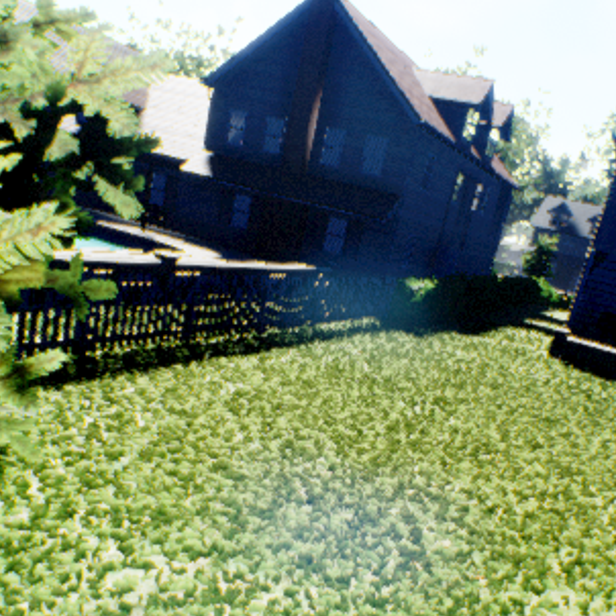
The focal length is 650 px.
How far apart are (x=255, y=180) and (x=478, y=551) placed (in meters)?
25.5

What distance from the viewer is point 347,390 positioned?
36.1 feet

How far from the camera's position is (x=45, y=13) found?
3736 millimetres

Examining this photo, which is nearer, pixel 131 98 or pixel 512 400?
pixel 512 400

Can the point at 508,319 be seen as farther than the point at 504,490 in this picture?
Yes

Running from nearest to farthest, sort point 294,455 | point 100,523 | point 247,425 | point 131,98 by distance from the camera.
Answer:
point 100,523 < point 294,455 < point 247,425 < point 131,98

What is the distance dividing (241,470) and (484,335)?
54.2 ft

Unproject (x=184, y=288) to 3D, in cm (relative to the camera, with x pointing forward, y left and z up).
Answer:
(1178, 212, 25)

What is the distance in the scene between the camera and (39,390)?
8253mm

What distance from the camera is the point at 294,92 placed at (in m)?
29.5

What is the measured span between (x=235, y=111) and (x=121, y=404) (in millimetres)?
25396

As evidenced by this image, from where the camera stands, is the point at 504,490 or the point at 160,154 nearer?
the point at 504,490

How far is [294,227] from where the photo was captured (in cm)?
2975

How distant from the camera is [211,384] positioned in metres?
9.94

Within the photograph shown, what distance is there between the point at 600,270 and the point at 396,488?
16541 mm

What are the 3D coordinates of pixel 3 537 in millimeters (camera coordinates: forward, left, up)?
(4993, 2342, -1794)

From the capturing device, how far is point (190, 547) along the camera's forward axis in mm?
5310

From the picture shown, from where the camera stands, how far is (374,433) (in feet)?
30.2

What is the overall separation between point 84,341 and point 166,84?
3161cm

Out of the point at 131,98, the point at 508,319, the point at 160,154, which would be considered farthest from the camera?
the point at 131,98

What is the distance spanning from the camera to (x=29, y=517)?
527 cm

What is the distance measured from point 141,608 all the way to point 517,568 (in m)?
3.60

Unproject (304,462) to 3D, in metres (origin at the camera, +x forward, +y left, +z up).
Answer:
(7.76, 0.02, -1.90)
